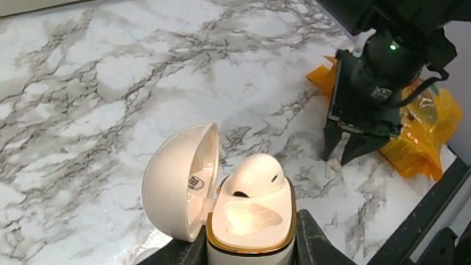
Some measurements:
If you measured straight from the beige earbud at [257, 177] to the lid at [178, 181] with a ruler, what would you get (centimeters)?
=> Estimated: 2.9cm.
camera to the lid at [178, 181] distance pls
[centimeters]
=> 10.4cm.
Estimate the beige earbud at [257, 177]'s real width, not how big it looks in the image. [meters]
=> About 0.016m across.
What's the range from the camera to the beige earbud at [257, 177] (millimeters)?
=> It's about 127mm away.
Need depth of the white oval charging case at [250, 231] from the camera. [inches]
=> The camera is 4.3in from the white oval charging case at [250, 231].
